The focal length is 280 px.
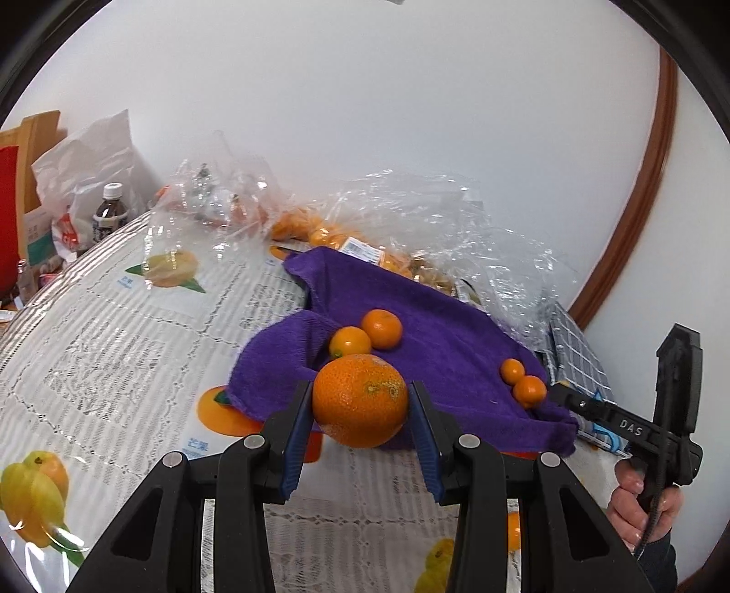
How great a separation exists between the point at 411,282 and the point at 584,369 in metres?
0.41

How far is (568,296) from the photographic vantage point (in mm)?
628

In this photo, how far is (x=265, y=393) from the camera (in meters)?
0.16

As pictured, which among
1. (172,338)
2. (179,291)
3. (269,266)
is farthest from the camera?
(269,266)

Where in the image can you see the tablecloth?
[113, 342]

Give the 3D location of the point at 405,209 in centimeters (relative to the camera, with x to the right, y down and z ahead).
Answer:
(7.4, -17.7, 43.6)

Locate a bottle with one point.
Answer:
(110, 213)

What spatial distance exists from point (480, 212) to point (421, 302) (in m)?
0.25

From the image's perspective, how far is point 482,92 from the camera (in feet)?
1.17

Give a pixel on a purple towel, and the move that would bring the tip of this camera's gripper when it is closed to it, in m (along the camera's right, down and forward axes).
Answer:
(447, 347), offset (0.106, 0.003, 0.201)

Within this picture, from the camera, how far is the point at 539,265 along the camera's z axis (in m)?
0.34

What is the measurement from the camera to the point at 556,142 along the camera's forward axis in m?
0.40

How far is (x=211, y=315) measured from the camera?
214 mm

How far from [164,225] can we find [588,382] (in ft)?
2.29

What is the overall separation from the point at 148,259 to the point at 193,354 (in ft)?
0.38

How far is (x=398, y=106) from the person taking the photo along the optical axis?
37.8cm

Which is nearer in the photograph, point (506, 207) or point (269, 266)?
point (269, 266)

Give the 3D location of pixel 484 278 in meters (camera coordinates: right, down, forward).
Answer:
(0.202, -0.063, 0.424)

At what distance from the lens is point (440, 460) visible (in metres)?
0.07

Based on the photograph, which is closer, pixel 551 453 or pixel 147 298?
pixel 551 453
